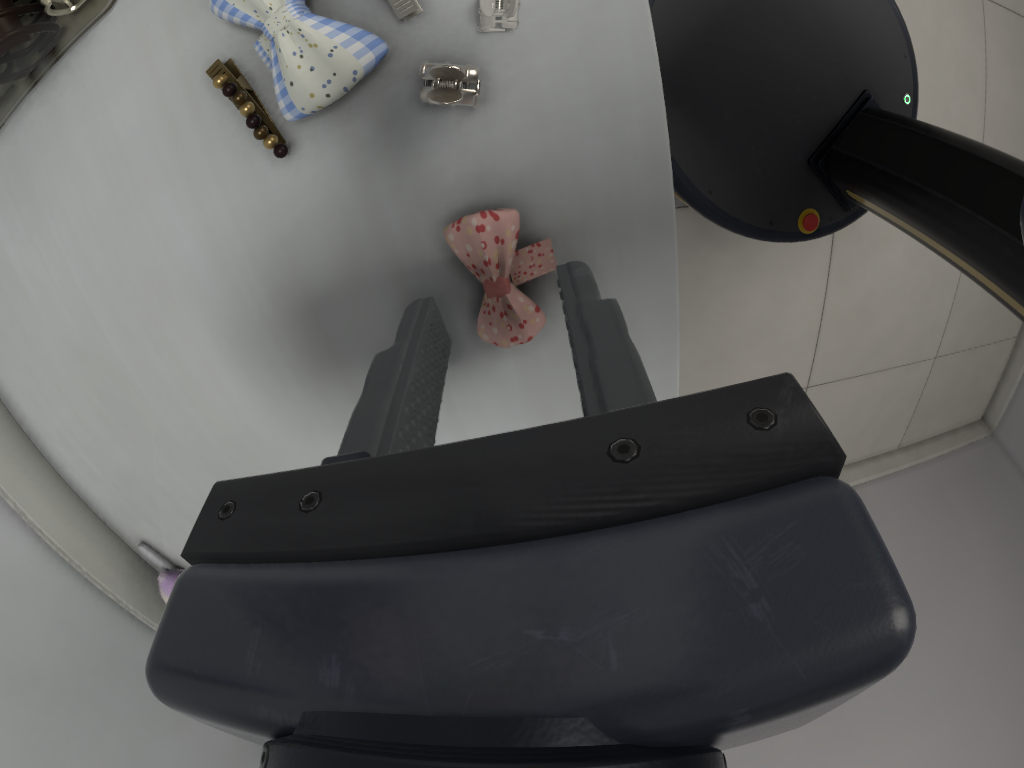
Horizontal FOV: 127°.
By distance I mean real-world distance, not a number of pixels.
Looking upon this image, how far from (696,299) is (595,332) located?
103.6 cm

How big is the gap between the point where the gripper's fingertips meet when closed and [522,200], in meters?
0.05

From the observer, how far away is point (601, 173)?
160 mm

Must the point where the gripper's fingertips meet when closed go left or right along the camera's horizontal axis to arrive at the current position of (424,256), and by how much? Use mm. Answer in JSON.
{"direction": "left", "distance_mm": 32}

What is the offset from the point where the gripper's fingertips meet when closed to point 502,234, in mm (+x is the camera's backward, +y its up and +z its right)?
(-2, 26, 0)

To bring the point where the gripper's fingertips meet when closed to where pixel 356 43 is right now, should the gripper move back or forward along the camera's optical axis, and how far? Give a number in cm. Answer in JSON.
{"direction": "back", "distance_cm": 4.3}

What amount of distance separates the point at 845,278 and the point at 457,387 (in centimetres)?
121.8

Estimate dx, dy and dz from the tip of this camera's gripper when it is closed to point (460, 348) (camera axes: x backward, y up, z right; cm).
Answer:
(-5.5, -1.0, -2.0)

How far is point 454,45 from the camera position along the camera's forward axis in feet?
0.42

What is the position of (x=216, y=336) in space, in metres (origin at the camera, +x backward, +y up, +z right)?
(-0.201, 0.024, -0.151)

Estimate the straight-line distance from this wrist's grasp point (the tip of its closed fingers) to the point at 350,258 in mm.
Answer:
74

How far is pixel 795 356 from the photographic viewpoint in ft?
3.73

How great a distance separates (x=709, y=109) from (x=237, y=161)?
64.8 centimetres

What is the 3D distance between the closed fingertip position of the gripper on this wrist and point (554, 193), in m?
0.05

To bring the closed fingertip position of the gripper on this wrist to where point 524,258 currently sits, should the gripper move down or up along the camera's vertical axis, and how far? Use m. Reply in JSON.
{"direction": "up", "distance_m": 0.023}

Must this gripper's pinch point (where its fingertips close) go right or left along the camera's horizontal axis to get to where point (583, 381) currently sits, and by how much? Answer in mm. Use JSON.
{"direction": "right", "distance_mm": 19}

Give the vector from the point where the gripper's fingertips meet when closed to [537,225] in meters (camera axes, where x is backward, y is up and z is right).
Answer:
(-0.020, 0.036, 0.014)

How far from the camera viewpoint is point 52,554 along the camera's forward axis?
0.860 ft

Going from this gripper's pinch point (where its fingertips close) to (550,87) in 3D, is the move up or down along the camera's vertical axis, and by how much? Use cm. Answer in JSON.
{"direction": "up", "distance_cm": 7.9}

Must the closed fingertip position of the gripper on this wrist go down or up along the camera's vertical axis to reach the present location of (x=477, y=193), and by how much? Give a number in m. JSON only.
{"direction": "up", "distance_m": 0.046}
